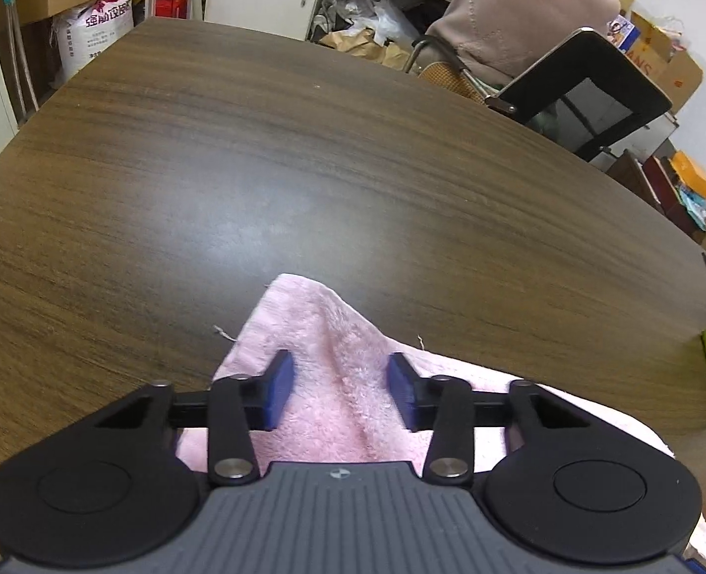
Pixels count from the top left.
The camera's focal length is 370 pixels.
- What depth would a depth sensor at the camera report for the spot at (307, 95)? (in cm)
= 28.3
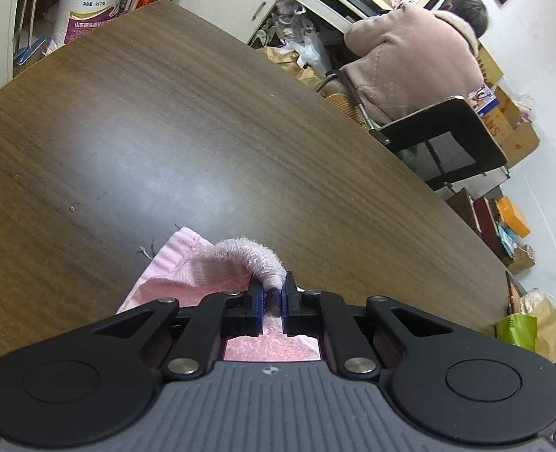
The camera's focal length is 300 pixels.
- What depth would a depth sensor at the camera report for the spot at (96, 36)? (in cm)
= 23.8
